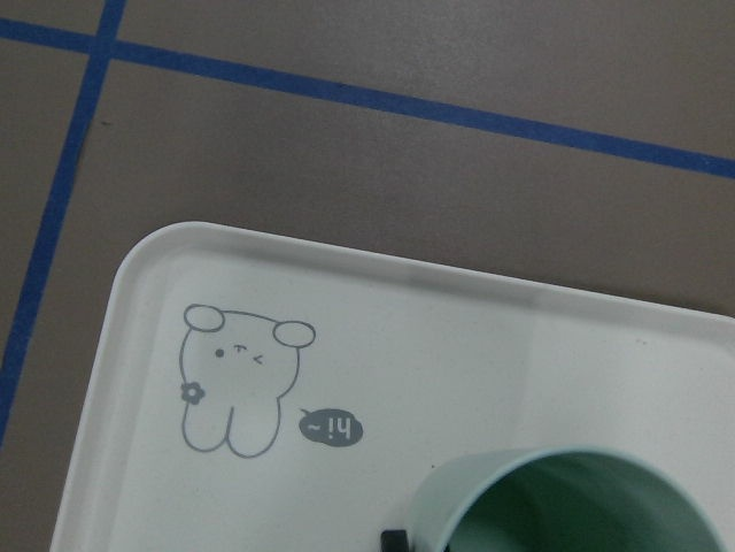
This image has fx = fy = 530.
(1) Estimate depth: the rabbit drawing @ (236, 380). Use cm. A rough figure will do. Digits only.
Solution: 24
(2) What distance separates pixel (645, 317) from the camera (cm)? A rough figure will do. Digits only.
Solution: 25
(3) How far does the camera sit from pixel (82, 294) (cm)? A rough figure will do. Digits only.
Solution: 24
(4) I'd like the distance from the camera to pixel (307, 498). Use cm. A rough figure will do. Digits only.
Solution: 23
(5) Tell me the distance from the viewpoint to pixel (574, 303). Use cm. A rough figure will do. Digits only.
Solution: 25
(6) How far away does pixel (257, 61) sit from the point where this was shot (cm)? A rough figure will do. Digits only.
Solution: 26
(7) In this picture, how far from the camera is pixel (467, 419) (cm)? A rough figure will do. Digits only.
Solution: 24
